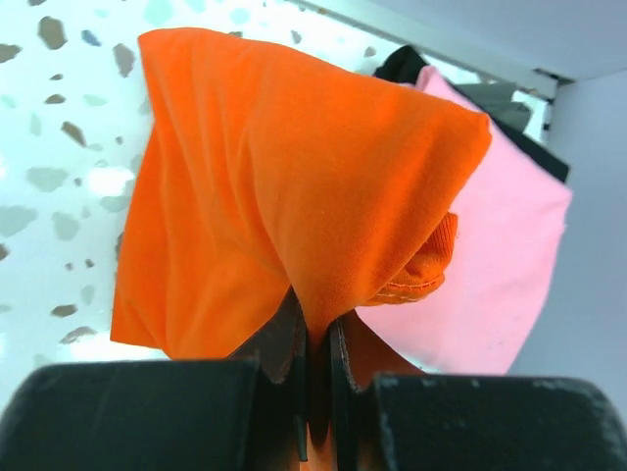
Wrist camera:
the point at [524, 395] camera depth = 32 millimeters.
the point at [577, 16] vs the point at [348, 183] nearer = The point at [348, 183].
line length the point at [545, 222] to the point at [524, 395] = 376 millimeters.
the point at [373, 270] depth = 114 millimeters.
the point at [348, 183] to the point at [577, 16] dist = 331 millimeters.
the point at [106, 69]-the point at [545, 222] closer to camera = The point at [106, 69].
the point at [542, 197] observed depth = 351 millimeters.
